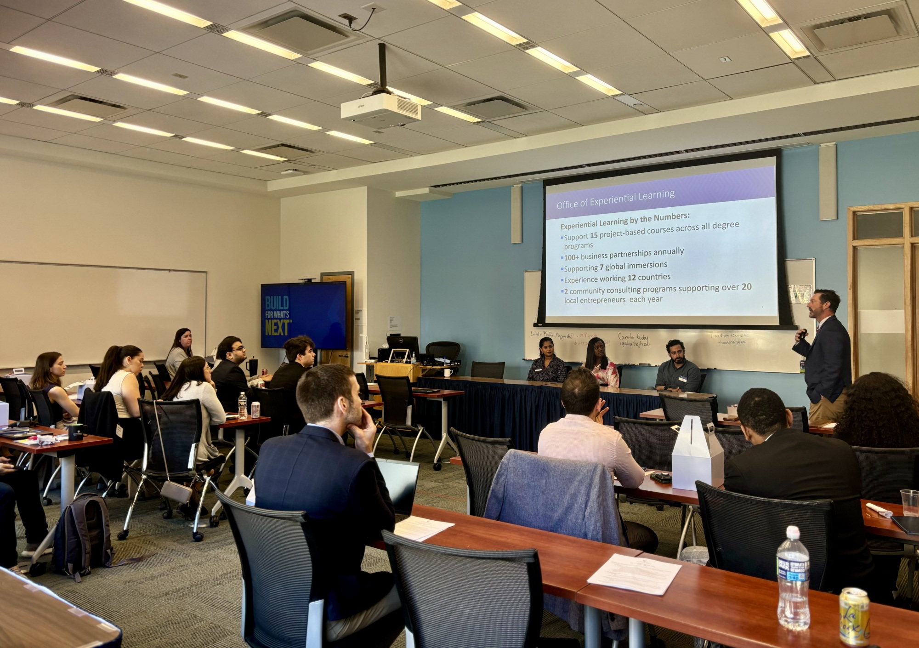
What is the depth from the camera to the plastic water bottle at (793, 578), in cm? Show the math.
Opposite edges: (792, 525), (794, 630)
True span across the line of sight ≈ 25.1 cm
Apparent span = √((794 − 792)² + (630 − 525)²) = 105 px
Focal length ≈ 680 px
Distance = focal length × true span ÷ apparent span = 680 × 25.1 ÷ 105 = 162.6 cm
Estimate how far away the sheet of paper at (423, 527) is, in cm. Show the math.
Opposite edges: (393, 532), (453, 524)
True span across the line of sight ≈ 21.4 cm
Apparent span = √((453 − 393)² + (532 − 524)²) = 61 px
Distance = focal length × true span ÷ apparent span = 680 × 21.4 ÷ 61 = 238.6 cm
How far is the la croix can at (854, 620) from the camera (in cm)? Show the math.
Opposite edges: (854, 587), (854, 646)
True span across the line of sight ≈ 12.9 cm
Apparent span = 646 − 587 = 59 px
Distance = focal length × true span ÷ apparent span = 680 × 12.9 ÷ 59 = 148.7 cm
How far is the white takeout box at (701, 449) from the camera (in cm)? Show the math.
Opposite edges: (694, 415), (694, 491)
True span across the line of sight ≈ 34.1 cm
Apparent span = 491 − 415 = 76 px
Distance = focal length × true span ÷ apparent span = 680 × 34.1 ÷ 76 = 305.1 cm
